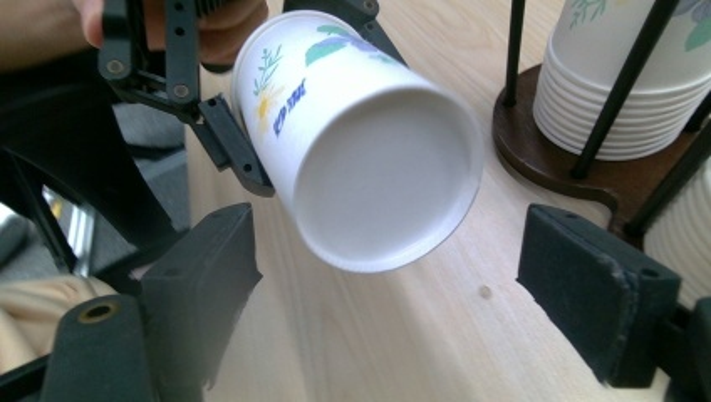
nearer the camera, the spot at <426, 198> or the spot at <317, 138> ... the spot at <317, 138>
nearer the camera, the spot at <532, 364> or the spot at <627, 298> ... the spot at <627, 298>
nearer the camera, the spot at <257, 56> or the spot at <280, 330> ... the spot at <257, 56>
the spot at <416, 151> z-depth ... 3.6 inches
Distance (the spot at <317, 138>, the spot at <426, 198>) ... 1.5 inches
